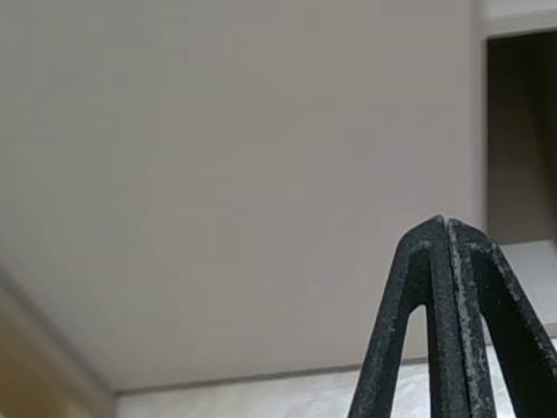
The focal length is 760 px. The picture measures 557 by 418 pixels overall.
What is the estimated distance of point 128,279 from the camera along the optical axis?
0.710 metres

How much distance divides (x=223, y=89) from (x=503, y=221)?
0.475m

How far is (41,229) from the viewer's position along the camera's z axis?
2.140 ft

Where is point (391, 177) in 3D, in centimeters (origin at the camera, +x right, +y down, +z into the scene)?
(9.1, -2.5, 59.4)

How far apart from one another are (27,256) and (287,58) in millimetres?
315

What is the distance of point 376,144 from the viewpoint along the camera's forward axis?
56.4 cm

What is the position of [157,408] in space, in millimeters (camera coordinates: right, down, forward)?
(-140, 235, 894)

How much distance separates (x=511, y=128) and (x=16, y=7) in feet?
2.197

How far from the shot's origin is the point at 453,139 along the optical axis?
1.836 ft

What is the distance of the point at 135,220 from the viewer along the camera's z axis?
64.2 centimetres

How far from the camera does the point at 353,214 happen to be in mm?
628

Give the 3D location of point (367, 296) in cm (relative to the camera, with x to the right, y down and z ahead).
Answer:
(8.8, 8.6, 72.6)

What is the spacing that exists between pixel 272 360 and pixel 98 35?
44.5cm

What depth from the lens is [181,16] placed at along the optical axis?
0.484 m

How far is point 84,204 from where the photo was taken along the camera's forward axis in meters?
0.627

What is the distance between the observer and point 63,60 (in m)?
0.515
